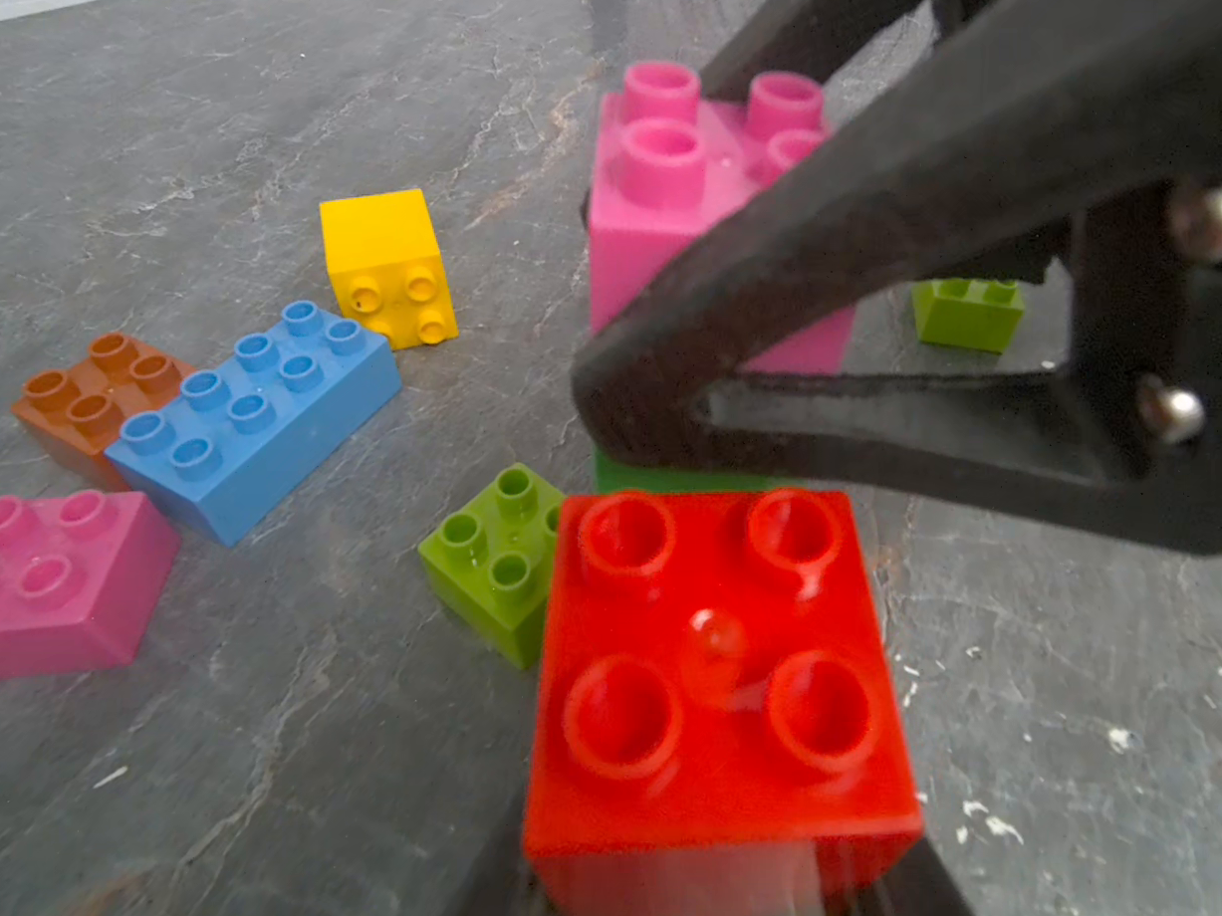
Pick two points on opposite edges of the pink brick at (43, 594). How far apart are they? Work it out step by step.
Real size ≈ 3.6 cm
Endpoints: (37, 500), (48, 673)
Apparent size = √((48 − 37)² + (673 − 500)²) = 173 px
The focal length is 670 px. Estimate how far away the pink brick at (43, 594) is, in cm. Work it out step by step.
Distance = focal length × real size ÷ apparent size = 670 × 3.6 ÷ 173 = 13.9 cm
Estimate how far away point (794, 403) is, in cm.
8.3
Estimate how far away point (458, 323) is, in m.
0.235
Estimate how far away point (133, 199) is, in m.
0.266
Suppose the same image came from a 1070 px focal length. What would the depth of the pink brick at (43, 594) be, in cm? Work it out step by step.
Distance = focal length × real size ÷ apparent size = 1070 × 3.6 ÷ 173 = 22.3 cm
